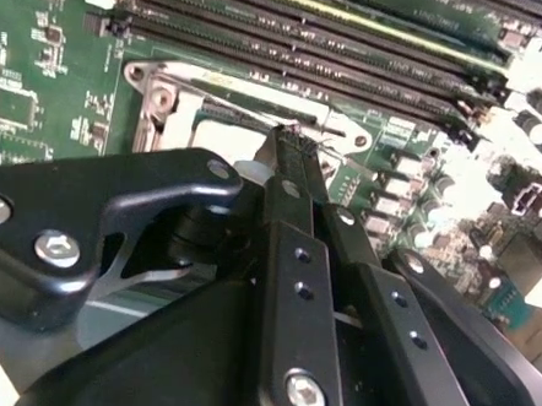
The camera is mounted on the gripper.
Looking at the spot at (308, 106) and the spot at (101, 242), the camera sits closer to the spot at (101, 242).
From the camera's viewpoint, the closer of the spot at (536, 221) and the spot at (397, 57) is the spot at (397, 57).
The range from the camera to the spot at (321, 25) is 6.8 in.
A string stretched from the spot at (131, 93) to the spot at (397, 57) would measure 4.0 in.
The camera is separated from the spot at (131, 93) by 7.4 in.
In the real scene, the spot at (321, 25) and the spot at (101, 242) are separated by 5.0 in, point to point.
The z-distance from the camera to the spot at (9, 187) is 3.0 in.
